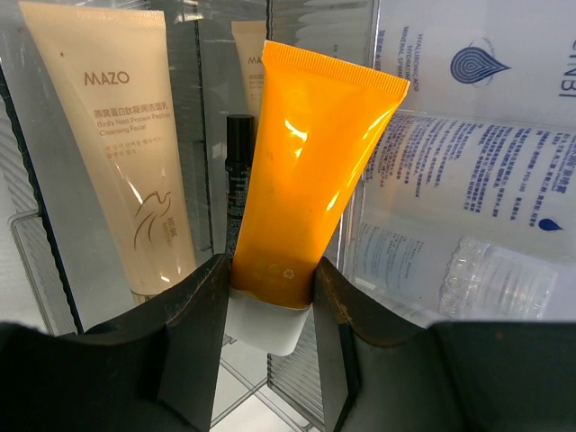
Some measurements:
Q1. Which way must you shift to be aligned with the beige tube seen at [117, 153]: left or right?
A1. left

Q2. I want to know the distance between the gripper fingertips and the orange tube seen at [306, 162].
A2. 52 millimetres

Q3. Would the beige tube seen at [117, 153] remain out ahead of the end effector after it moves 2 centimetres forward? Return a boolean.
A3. true

